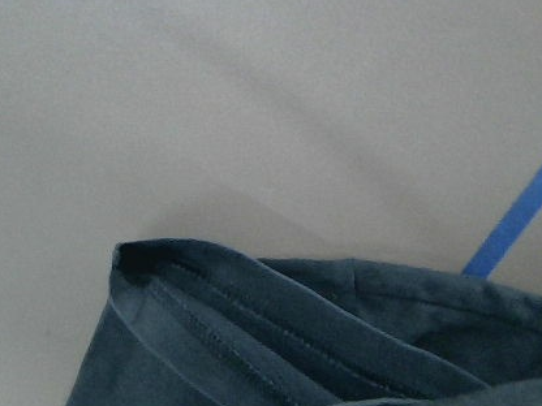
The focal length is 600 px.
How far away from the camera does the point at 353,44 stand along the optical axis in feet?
0.814

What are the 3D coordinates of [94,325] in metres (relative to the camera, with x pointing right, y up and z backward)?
(-0.081, -0.057, -0.272)

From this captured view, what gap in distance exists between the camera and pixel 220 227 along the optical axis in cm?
26.1

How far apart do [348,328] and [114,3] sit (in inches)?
6.69

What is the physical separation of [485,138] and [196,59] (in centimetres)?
12.3

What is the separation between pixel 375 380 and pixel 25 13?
21.9 cm

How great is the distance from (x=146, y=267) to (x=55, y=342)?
61 millimetres

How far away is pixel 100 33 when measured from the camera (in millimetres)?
253

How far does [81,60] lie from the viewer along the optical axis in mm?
255

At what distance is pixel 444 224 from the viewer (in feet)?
0.840

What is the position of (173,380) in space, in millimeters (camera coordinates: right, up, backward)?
(-44, -81, -273)

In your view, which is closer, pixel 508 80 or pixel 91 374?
pixel 508 80

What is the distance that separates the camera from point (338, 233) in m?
0.259

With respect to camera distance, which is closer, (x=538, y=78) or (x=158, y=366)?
(x=538, y=78)

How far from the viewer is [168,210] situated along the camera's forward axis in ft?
0.858

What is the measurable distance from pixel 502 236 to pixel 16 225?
0.211 meters

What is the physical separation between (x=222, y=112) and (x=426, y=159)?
0.285 feet

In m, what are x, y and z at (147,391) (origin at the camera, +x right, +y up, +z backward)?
(-0.057, -0.087, -0.275)

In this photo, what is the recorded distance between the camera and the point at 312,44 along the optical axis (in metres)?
0.249

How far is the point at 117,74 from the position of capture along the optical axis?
0.255m
